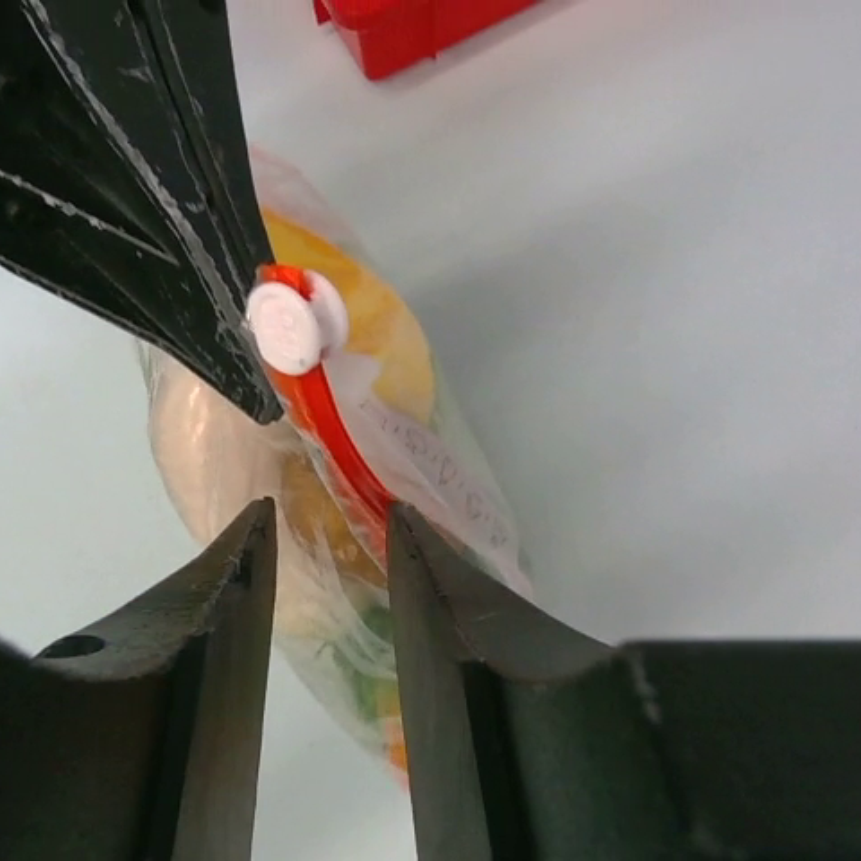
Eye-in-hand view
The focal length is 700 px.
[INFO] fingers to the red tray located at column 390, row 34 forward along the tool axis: 15 in
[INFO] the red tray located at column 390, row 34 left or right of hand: right
